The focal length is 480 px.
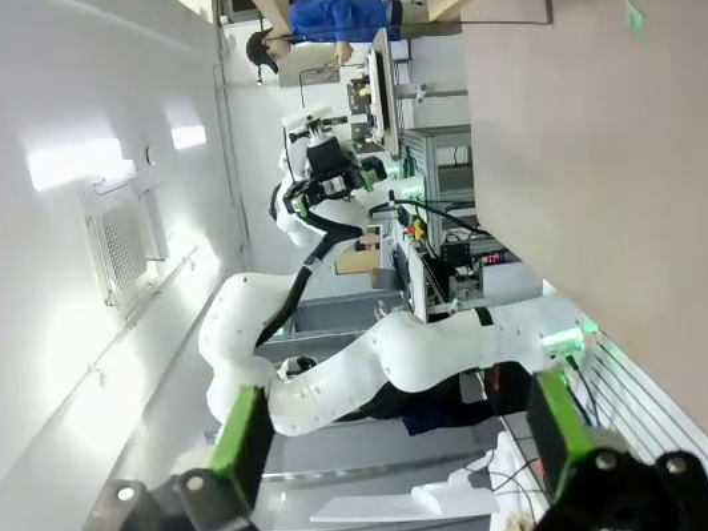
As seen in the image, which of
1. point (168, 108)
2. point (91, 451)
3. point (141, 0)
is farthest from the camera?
point (168, 108)

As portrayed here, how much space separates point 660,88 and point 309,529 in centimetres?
339.0

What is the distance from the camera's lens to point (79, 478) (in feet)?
6.629

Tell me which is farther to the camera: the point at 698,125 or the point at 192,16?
the point at 192,16

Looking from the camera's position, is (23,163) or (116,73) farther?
(116,73)

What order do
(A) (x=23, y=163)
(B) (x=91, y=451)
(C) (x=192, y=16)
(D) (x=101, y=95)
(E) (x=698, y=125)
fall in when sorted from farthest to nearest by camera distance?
1. (C) (x=192, y=16)
2. (D) (x=101, y=95)
3. (B) (x=91, y=451)
4. (A) (x=23, y=163)
5. (E) (x=698, y=125)

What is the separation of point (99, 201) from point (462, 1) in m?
2.787

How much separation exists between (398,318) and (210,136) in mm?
4347

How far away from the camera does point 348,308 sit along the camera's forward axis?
204.87 inches

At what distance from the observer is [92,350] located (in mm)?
2403

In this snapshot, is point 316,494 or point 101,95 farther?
point 316,494

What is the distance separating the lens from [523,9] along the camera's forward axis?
578mm

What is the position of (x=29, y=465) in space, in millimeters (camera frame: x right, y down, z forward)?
(-1487, 915, 1688)

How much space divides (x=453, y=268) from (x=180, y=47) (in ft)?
11.254

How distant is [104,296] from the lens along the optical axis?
102.17 inches

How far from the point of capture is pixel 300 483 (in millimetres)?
3385

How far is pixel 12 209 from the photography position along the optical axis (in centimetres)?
184.4

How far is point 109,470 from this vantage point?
2299mm

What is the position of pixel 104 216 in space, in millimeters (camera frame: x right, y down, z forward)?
(-1563, -298, 2697)

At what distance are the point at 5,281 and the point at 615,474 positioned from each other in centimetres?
234.0

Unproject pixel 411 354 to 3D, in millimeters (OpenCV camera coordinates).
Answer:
(102, 158, 830)

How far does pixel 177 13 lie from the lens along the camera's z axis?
3930mm

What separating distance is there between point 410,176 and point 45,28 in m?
2.239
